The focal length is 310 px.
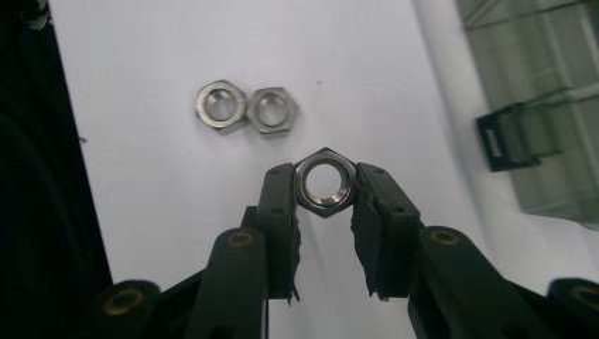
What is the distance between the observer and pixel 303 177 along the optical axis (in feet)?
0.368

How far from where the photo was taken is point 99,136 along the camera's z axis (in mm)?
143

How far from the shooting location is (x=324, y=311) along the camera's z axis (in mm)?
140

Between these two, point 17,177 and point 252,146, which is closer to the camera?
point 252,146

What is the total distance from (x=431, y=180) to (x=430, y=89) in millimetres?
44

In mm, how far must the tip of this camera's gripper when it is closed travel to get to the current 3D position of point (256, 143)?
47

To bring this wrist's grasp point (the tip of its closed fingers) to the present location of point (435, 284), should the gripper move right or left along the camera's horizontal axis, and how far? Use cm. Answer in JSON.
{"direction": "right", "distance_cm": 1.7}

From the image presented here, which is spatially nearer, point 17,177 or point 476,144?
point 476,144

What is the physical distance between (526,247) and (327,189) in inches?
3.94

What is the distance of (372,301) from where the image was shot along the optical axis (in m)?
0.142

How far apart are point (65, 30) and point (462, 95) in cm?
19.5

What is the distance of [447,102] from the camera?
15.0cm

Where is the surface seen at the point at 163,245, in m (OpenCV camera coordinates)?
(-0.062, 0.035, 0.140)

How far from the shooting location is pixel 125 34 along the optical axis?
147mm

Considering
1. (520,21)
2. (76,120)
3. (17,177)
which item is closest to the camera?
(520,21)

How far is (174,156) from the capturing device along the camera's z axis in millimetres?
143

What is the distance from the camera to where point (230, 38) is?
14.8cm

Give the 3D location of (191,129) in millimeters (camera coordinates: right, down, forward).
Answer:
(-51, -19, 144)

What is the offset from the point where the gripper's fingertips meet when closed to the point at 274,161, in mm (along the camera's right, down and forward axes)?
(-20, -10, 32)

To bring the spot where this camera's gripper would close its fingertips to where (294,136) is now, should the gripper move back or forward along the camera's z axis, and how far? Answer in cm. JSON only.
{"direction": "forward", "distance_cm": 3.3}

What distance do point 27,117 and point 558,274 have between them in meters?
0.314

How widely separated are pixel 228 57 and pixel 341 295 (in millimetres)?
125

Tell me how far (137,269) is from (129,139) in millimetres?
60

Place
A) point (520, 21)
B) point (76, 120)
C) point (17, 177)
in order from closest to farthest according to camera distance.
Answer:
point (520, 21), point (76, 120), point (17, 177)

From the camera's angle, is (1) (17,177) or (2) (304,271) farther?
(1) (17,177)

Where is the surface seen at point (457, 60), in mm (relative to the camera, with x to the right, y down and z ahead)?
(78, -54, 151)

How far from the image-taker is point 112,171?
0.142 meters
